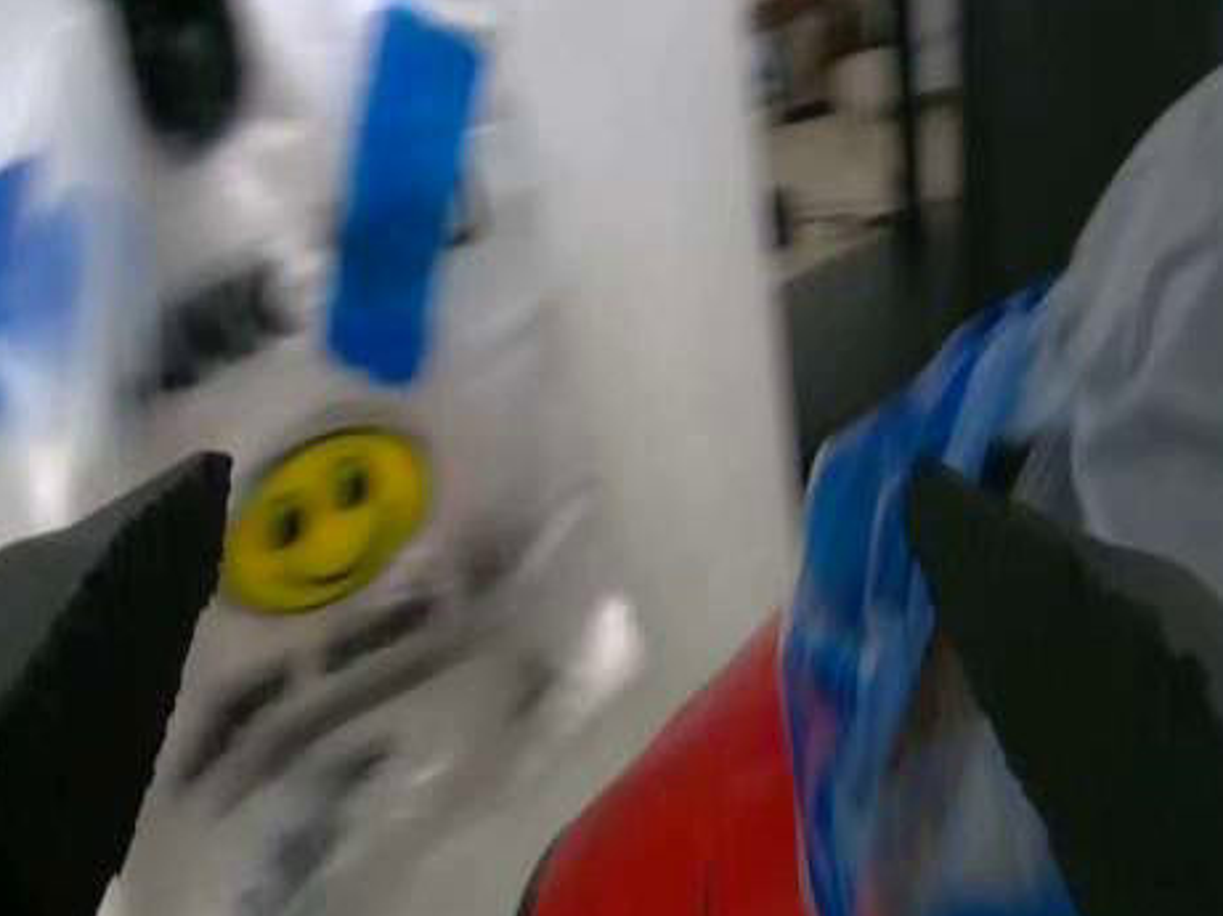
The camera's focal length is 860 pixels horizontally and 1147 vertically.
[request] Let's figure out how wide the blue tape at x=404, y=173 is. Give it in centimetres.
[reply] 5.0 cm
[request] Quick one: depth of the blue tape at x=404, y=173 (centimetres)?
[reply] 41.0 cm
